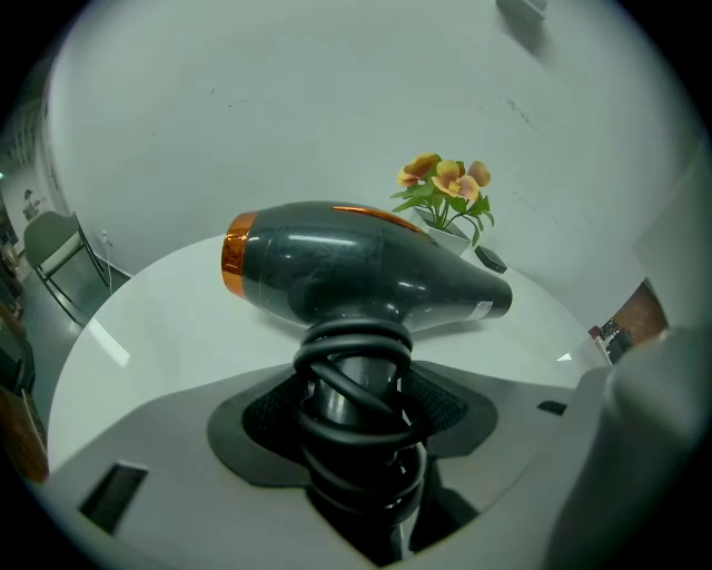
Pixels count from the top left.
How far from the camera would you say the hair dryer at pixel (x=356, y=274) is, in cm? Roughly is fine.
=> approx. 8 cm
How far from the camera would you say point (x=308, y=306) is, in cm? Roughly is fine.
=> approx. 8 cm
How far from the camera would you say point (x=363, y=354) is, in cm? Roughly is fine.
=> approx. 7 cm
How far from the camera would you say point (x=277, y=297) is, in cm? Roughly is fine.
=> approx. 8 cm
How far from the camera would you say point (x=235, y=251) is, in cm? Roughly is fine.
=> approx. 8 cm
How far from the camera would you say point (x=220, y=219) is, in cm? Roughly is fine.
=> approx. 35 cm
